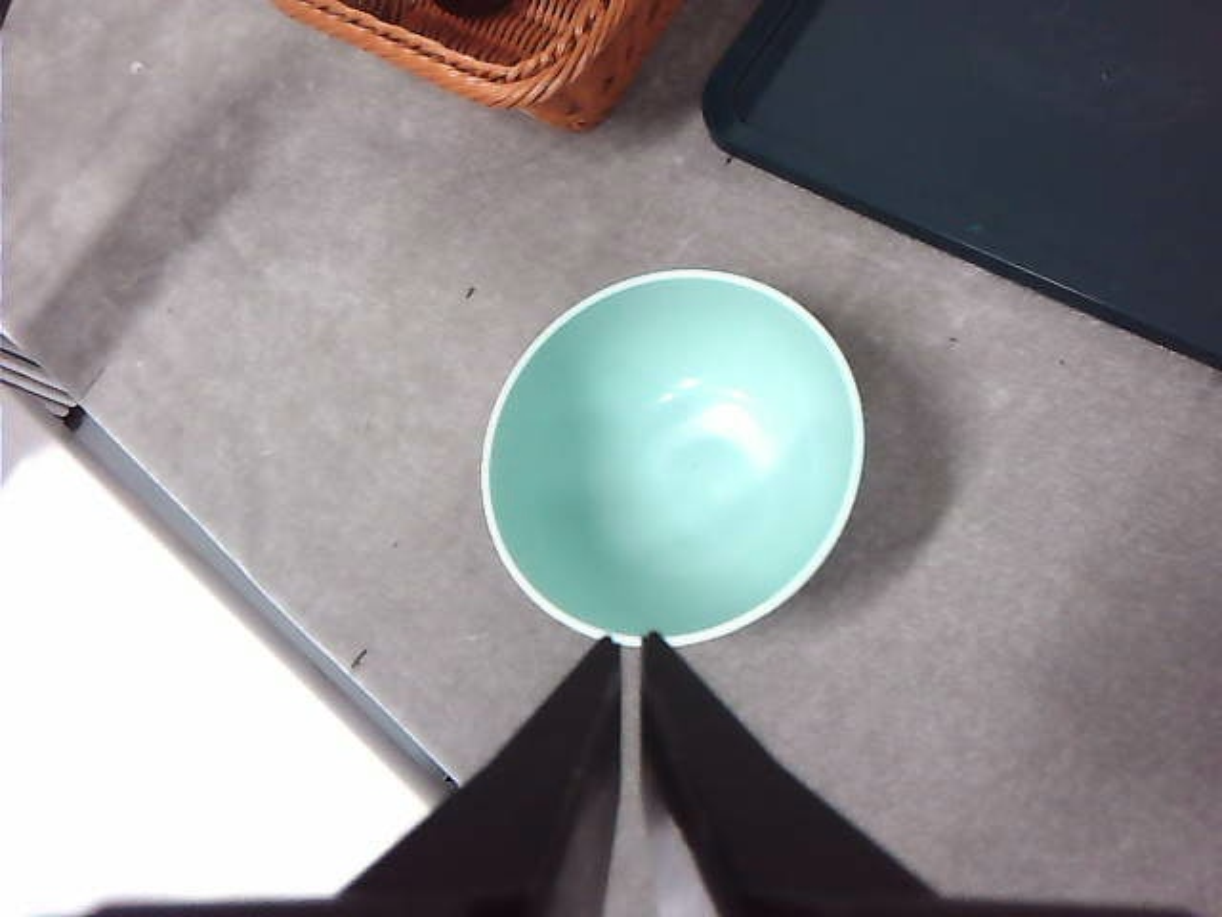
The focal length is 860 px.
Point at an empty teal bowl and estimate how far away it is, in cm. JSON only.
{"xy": [673, 449], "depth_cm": 31.5}
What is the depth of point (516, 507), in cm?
28.0
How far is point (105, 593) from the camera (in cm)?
39.0
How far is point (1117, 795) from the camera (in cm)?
24.3
